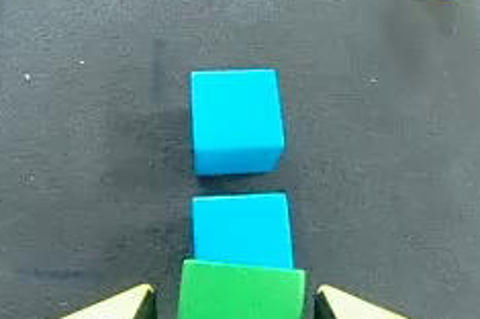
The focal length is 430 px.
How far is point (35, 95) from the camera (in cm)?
17.6
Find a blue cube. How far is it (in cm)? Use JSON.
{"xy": [240, 140], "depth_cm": 14.4}
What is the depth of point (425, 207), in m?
0.170
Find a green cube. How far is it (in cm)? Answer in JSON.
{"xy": [240, 313], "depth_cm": 9.2}
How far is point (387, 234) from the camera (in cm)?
16.5
